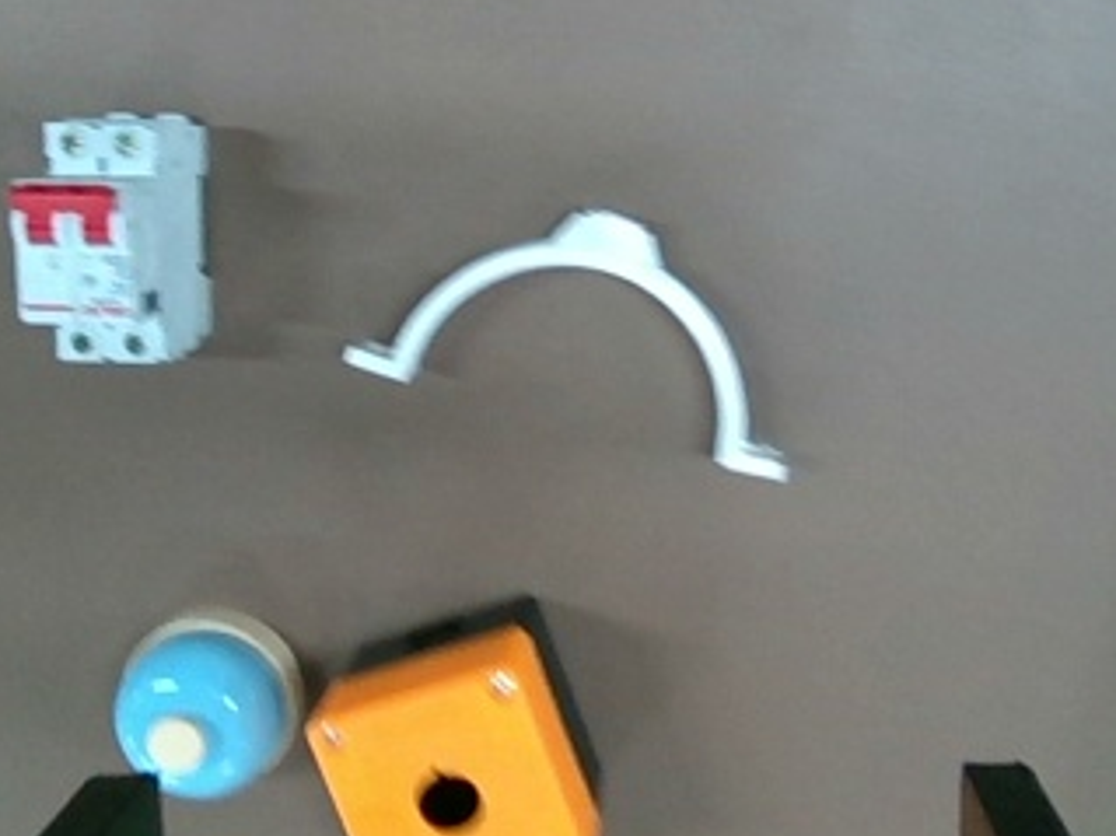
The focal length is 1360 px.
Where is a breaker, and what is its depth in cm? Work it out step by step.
Pixel: (110, 232)
Edge pixels: (106, 117), (112, 362)
Span in pixels = √((112 - 106)² + (362 - 117)²) = 245 px
True span ≈ 7.8 cm
Depth = focal length · true span / span in pixels = 1360 · 7.8 / 245 = 43.3 cm
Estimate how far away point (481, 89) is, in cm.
46.0
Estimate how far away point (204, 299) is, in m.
0.469
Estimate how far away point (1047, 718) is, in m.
0.488
